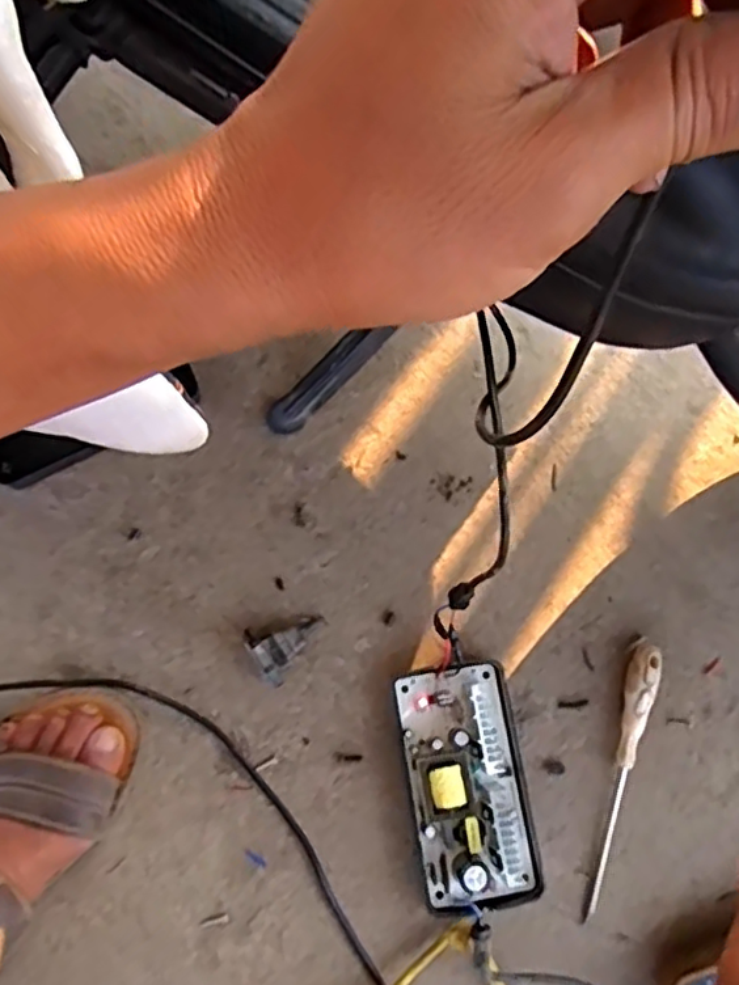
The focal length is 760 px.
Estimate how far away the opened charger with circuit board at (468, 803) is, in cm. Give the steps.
Opposite edges: (448, 667), (488, 910)
True size across the view ≈ 18.6 cm
Size in the image = √((488 - 448)² + (910 - 667)²) = 246 px
Distance from the camera = focal length · true size / size in the image = 760 · 18.6 / 246 = 57.5 cm
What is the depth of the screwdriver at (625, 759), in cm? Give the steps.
Opposite edges: (643, 636), (592, 915)
True size across the view ≈ 21.9 cm
Size in the image = √((643 - 592)² + (915 - 636)²) = 284 px
Distance from the camera = focal length · true size / size in the image = 760 · 21.9 / 284 = 58.6 cm
